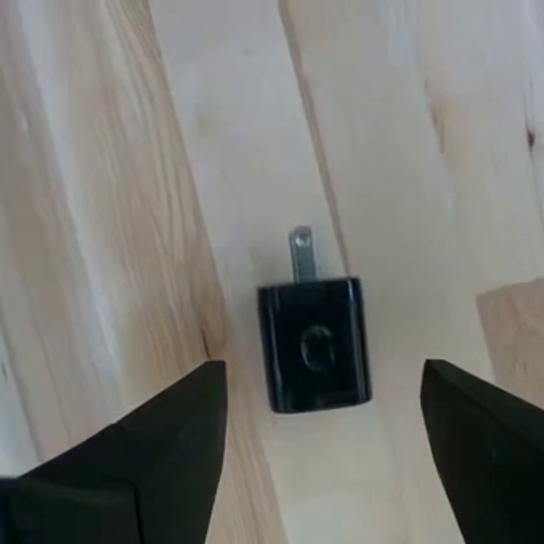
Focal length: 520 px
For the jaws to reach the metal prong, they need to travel 3 mm left, 9 mm up and 84 mm forward.
